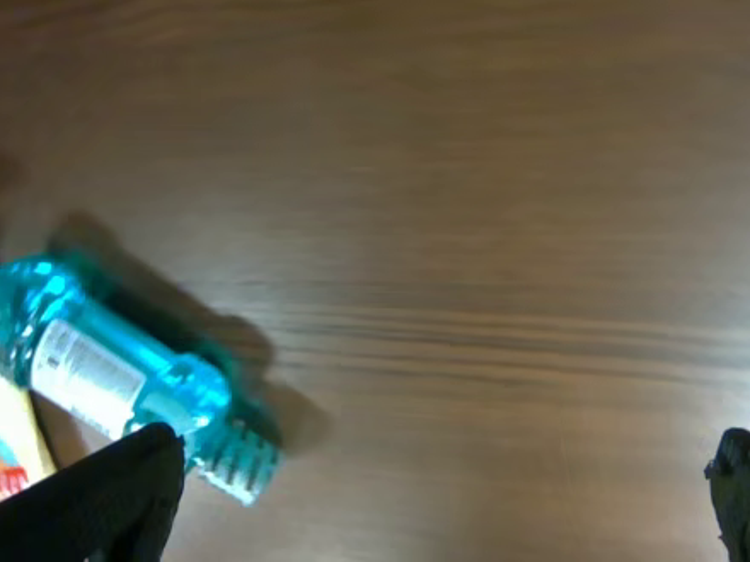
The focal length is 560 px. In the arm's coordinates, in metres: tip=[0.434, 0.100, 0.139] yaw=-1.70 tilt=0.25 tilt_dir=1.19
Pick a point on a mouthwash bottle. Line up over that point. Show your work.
Mouthwash bottle: at (58, 343)
Spot straight below the gripper: (531, 216)
Offset right in the picture ≈ -0.229 m
Offset up in the picture ≈ -0.076 m
Picture right, in the arm's axes = (cos(yaw), sin(yaw)) = (cos(-1.70), sin(-1.70)) = (-0.129, -0.992)
Picture up, in the arm's axes = (-sin(yaw), cos(yaw)) = (0.992, -0.129)
Move = offset right × picture right + offset up × picture up = -0.229 × (-0.129, -0.992) + (-0.076) × (0.992, -0.129) = (-0.046, 0.237) m
Target = tip + move = (0.434, 0.100) + (-0.046, 0.237) = (0.388, 0.337) m
Length of the move = √((-0.046)² + 0.237²) = 0.241 m
Already lined up (within 0.02 m)? 0.241 ≥ 0.02, so no
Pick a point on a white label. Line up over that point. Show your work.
White label: at (84, 377)
Spot straight below the gripper: (531, 216)
Offset right in the picture ≈ -0.218 m
Offset up in the picture ≈ -0.094 m
Picture right, in the arm's axes = (cos(yaw), sin(yaw)) = (cos(-1.70), sin(-1.70)) = (-0.129, -0.992)
Picture up, in the arm's axes = (-sin(yaw), cos(yaw)) = (0.992, -0.129)
Move = offset right × picture right + offset up × picture up = -0.218 × (-0.129, -0.992) + (-0.094) × (0.992, -0.129) = (-0.065, 0.228) m
Target = tip + move = (0.434, 0.100) + (-0.065, 0.228) = (0.369, 0.328) m
Length of the move = √((-0.065)² + 0.228²) = 0.237 m
Already lined up (within 0.02 m)? 0.237 ≥ 0.02, so no
